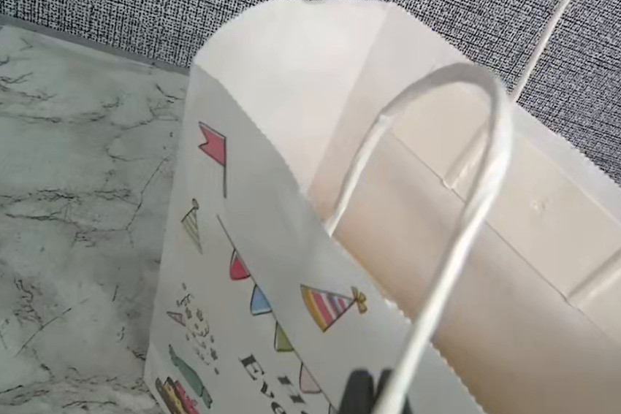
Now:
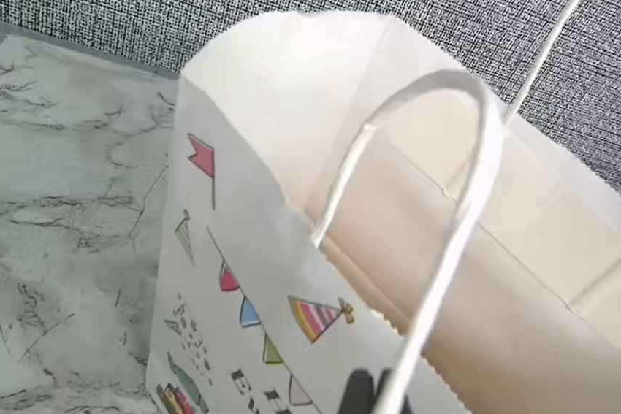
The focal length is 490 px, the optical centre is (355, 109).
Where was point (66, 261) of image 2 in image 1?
[62, 255]
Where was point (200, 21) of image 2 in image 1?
[198, 12]
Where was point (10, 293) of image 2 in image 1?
[6, 288]
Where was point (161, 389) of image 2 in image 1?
[160, 383]
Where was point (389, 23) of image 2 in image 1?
[391, 12]
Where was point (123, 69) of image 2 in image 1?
[121, 61]
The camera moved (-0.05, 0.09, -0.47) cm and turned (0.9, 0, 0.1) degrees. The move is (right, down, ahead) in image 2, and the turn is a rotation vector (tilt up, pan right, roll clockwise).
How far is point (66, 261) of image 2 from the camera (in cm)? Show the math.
Same point in image 1: (62, 255)
Lens distortion: small, but non-square pixels can throw off triangulation
Estimated depth ≈ 35.0 cm
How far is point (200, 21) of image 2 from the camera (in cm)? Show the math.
Same point in image 1: (198, 12)
Lens distortion: small, but non-square pixels can throw off triangulation
Estimated depth ≈ 50.9 cm
